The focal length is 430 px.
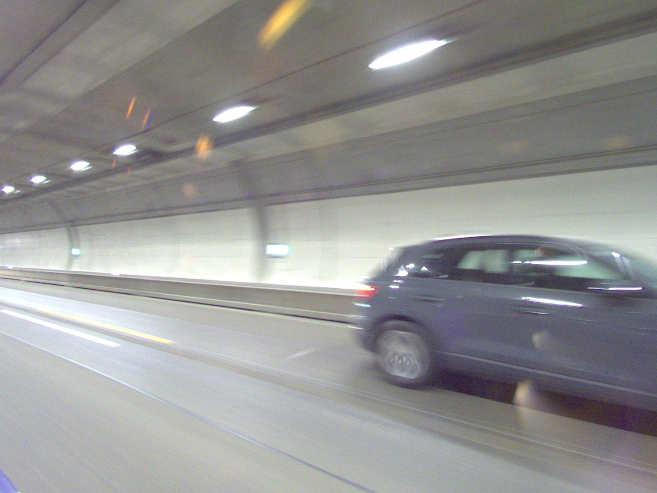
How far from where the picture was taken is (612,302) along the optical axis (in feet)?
12.3

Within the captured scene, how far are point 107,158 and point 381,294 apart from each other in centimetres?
1557

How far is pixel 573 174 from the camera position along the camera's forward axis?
995cm

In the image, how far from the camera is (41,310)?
1080 centimetres

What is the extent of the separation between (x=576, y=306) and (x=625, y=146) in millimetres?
7432

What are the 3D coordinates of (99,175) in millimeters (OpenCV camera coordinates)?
(-10658, -3215, 19709)

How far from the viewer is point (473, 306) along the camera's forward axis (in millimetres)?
4030

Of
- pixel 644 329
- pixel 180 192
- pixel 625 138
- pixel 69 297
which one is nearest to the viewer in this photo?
pixel 644 329

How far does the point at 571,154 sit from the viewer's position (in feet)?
32.2

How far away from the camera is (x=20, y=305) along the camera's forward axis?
11805 mm

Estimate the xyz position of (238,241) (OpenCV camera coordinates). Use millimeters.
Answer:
(-3774, -196, 17919)

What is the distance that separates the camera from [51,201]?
1090 inches

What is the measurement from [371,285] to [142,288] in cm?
1070

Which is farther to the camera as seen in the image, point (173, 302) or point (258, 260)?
point (258, 260)

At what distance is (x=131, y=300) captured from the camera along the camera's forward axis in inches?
489

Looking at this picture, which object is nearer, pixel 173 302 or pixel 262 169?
pixel 173 302

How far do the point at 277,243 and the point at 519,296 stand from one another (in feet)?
43.0

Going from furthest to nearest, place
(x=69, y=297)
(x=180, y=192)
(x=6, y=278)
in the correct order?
(x=6, y=278)
(x=180, y=192)
(x=69, y=297)

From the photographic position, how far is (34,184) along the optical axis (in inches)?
884

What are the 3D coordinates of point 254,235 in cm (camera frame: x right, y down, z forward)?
(-301, -44, 1729)

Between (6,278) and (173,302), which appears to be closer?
(173,302)

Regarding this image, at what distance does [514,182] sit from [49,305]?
12954 millimetres

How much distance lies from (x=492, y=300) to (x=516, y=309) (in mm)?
211
